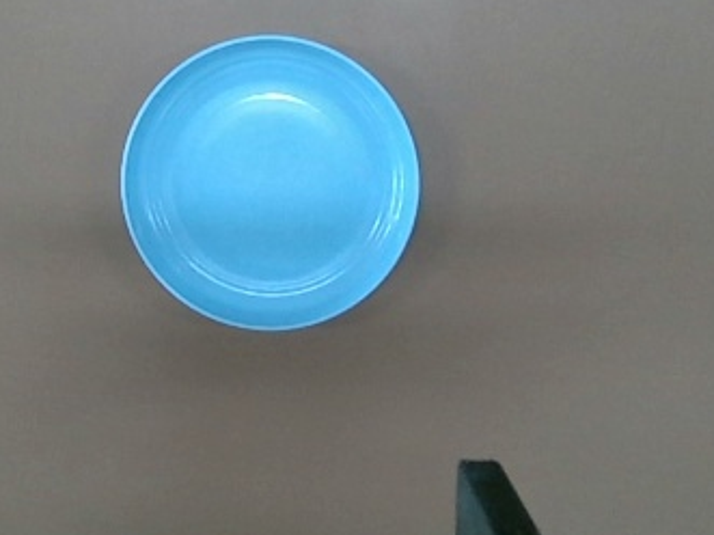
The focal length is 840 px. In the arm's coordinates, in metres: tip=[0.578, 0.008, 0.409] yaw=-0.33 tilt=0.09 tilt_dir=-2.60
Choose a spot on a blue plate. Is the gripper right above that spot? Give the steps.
Blue plate: pixel (270, 182)
Where the gripper would land: (285, 160)
Gap right in the picture ≈ -0.010 m
Gap up in the picture ≈ -0.014 m
Picture right, in the arm's axes = (cos(yaw), sin(yaw)) = (cos(-0.33), sin(-0.33)) = (0.946, -0.324)
Picture up, in the arm's axes = (-sin(yaw), cos(yaw)) = (0.324, 0.946)
Move = gap right × picture right + gap up × picture up = -0.010 × (0.946, -0.324) + (-0.014) × (0.324, 0.946) = (-0.014, -0.010) m
Goal = tip + move = (0.578, 0.008) + (-0.014, -0.010) = (0.564, -0.002) m
Distance to move = √((-0.014)² + (-0.010)²) = 0.017 m
Lined up (within 0.02 m)? 0.017 < 0.02, so yes
